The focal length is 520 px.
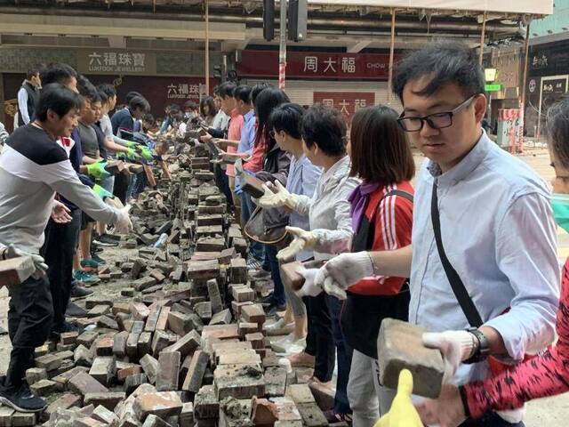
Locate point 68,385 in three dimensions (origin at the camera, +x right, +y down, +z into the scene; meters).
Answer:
(-1.41, 1.12, 3.42)

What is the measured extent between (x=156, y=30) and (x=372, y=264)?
13118mm

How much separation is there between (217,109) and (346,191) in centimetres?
705

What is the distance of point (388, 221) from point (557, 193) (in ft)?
2.28

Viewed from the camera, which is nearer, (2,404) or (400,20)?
(2,404)

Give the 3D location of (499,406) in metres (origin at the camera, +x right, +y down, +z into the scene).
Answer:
(0.51, 0.46, 1.24)

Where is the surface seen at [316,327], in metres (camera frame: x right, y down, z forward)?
(0.20, 0.74, 3.39)

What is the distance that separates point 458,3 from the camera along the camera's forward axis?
12.9 meters

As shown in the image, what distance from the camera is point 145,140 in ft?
30.9

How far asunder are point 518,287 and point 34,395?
10.1 feet

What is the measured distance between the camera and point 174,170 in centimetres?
997

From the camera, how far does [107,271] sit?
5.98m

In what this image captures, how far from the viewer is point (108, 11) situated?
42.6 ft

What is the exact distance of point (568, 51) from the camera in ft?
75.6

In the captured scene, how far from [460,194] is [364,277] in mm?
617

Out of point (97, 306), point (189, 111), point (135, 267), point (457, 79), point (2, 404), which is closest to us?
point (457, 79)

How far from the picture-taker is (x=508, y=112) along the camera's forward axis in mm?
18156

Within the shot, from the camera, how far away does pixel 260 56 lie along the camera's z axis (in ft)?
56.2

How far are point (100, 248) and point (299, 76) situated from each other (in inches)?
484

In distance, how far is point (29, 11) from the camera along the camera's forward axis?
12648 mm

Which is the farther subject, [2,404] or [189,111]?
[189,111]

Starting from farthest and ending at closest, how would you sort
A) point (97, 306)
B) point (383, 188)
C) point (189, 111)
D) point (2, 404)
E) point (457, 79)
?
point (189, 111) → point (97, 306) → point (2, 404) → point (383, 188) → point (457, 79)

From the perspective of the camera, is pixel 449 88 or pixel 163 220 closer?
pixel 449 88
